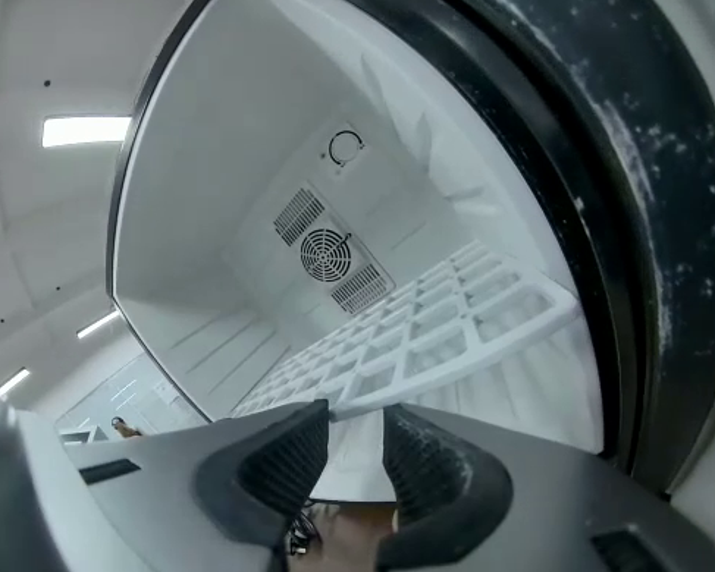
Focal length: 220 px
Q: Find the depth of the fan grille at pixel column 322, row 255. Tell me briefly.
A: Maybe 0.324 m.
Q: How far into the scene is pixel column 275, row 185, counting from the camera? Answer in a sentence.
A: Pixel column 275, row 185 sits about 0.301 m away.
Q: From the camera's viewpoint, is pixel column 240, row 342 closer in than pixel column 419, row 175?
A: No.
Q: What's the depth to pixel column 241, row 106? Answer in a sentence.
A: The camera is 0.150 m from pixel column 241, row 106.
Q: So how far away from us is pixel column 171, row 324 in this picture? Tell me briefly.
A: About 0.252 m from the camera.
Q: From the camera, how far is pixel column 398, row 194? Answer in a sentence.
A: Pixel column 398, row 194 sits about 0.261 m away.
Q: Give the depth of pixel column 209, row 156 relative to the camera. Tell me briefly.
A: Somewhere near 0.174 m.
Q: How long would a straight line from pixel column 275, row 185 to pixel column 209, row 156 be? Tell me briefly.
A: Around 0.131 m.
